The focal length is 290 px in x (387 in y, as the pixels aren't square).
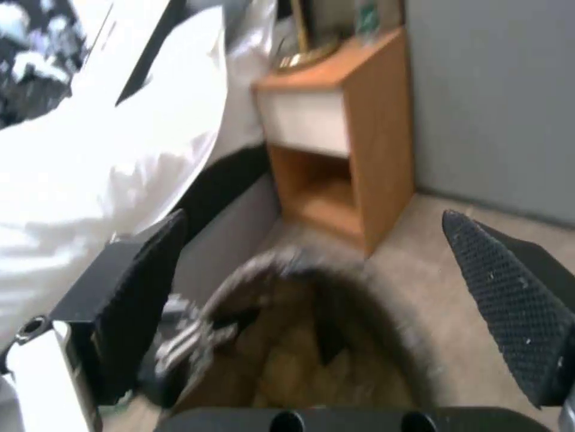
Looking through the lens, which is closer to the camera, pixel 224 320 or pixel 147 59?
pixel 224 320

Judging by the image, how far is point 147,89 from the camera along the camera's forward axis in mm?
757

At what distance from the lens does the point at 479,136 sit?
841 mm

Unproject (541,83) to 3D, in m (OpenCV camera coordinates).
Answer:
(0.603, -0.234, 0.684)

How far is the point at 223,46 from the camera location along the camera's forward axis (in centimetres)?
85.2

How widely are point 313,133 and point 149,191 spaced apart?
448mm

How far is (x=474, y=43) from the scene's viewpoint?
738 millimetres

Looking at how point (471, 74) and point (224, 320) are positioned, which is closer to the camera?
point (224, 320)

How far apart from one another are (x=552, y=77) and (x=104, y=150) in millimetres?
1050

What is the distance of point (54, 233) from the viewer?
2.052ft

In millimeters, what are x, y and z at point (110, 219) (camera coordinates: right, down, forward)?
(-417, 9, 682)

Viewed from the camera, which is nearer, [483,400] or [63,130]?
[483,400]

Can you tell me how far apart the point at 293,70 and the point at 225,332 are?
0.688 m

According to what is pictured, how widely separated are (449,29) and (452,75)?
0.098m

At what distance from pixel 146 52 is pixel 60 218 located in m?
0.391

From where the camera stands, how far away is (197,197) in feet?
2.777

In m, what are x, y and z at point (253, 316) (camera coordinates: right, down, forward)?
(-0.037, 0.083, 0.318)

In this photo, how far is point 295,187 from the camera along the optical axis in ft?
3.897

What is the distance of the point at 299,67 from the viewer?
32.93 inches

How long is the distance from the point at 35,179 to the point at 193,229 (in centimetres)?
37.0

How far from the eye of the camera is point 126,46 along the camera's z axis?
2.920 feet

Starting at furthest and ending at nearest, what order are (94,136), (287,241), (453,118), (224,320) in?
(287,241) > (453,118) > (94,136) > (224,320)

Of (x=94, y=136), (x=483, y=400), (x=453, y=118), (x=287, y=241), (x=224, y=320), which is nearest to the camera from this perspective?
(x=224, y=320)
